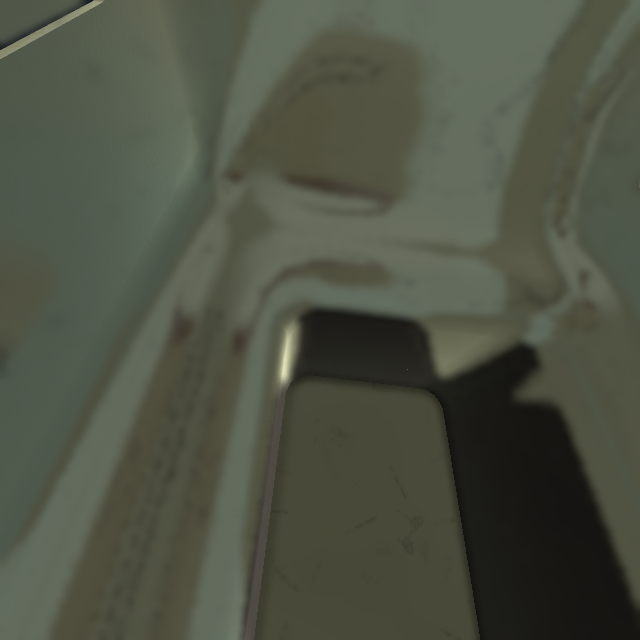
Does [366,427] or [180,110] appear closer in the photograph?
[180,110]

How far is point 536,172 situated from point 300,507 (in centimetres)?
20.4

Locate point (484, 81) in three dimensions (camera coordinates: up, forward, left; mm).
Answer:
(100, 113, -69)

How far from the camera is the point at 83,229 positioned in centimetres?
5.6

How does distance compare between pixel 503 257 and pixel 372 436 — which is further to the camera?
pixel 372 436

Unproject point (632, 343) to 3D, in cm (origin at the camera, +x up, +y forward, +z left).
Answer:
(-0.8, 9.4, -10.9)

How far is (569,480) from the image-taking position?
3.94 inches

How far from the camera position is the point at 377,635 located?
12.7 centimetres

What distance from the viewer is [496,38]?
0.105 meters

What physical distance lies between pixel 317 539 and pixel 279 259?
14.4 cm

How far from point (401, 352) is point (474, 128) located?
4.23 inches

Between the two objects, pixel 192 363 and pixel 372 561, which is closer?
pixel 192 363

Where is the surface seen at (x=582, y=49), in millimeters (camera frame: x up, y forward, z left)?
(107, 107, -104)

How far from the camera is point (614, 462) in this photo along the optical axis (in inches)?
3.47

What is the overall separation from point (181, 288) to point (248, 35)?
96 mm

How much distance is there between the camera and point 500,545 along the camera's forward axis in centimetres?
12.7

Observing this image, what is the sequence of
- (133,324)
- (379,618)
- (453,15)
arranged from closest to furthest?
(133,324) < (453,15) < (379,618)

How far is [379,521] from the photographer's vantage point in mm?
150

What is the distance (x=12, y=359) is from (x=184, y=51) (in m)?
0.098

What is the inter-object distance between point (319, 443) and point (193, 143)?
0.528 feet

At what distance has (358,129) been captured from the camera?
0.385 ft

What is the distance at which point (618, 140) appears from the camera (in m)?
0.107

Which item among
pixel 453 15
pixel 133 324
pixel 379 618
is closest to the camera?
pixel 133 324
